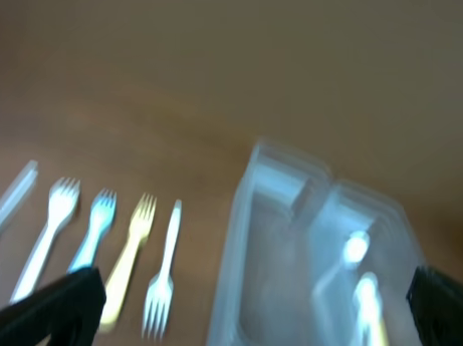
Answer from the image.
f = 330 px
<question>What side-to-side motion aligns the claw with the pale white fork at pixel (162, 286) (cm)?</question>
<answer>The lateral offset of the pale white fork at pixel (162, 286) from the gripper fingertips is 11.1 centimetres to the left.</answer>
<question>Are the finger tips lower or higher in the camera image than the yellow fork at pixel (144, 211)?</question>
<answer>The finger tips are lower in the camera image.</answer>
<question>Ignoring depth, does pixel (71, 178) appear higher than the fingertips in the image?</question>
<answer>Yes.</answer>
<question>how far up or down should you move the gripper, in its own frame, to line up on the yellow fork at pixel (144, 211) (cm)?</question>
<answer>The up/down offset of the yellow fork at pixel (144, 211) from the tool axis, in gripper coordinates, is 17.5 centimetres down.</answer>
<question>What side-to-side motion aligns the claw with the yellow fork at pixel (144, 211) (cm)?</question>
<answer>The lateral offset of the yellow fork at pixel (144, 211) from the gripper fingertips is 15.5 centimetres to the left.</answer>
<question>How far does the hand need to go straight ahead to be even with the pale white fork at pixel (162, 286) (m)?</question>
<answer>To be level with the pale white fork at pixel (162, 286), the gripper must still advance 0.202 metres.</answer>
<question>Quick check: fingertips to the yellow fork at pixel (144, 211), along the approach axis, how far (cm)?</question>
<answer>The remaining forward travel before the fingers are even with the yellow fork at pixel (144, 211) is 29.6 centimetres.</answer>
